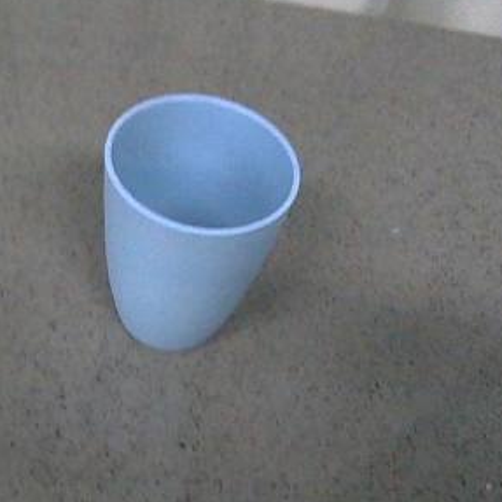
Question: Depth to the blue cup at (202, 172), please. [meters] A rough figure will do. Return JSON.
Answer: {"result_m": 0.33}

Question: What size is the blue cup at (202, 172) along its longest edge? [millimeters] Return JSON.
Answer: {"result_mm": 111}

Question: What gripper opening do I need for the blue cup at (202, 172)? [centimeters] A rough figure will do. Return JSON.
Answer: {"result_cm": 7}

